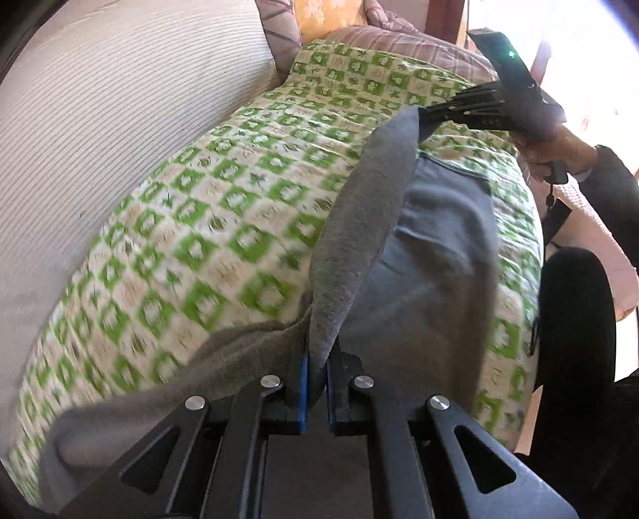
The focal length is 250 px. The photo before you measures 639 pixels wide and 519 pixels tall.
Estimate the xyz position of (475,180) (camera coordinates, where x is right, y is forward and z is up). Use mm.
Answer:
(241, 300, 134)

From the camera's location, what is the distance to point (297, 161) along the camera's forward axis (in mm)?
318

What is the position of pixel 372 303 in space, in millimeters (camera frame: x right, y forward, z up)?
(50, 214, -30)

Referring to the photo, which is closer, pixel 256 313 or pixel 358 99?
pixel 256 313

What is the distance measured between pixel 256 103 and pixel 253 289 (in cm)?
39.4

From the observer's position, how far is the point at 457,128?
1.160ft

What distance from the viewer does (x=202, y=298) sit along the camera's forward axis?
231 mm

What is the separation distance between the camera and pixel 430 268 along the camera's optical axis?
0.23 metres

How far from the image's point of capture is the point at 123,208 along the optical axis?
281 mm

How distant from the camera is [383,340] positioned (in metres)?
0.19

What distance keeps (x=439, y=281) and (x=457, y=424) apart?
0.623ft

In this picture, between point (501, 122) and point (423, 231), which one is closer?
point (501, 122)

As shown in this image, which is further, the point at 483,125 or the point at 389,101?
the point at 389,101

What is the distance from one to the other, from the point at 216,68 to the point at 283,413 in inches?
22.29

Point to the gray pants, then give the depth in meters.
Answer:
[419,248], 0.237 meters

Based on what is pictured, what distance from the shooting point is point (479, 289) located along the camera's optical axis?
8.33 inches

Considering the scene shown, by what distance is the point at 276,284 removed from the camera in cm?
24.1

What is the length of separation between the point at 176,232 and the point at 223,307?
116 mm
